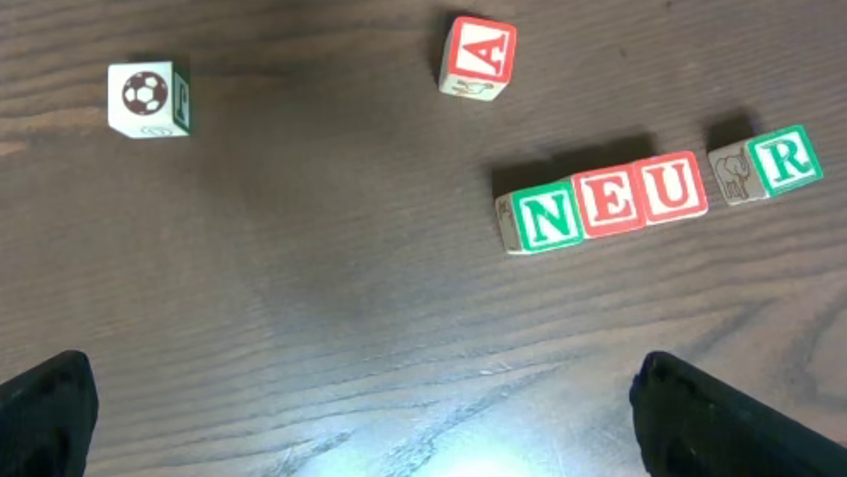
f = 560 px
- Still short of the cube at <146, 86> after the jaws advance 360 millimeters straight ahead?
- no
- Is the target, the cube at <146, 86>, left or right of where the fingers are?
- left
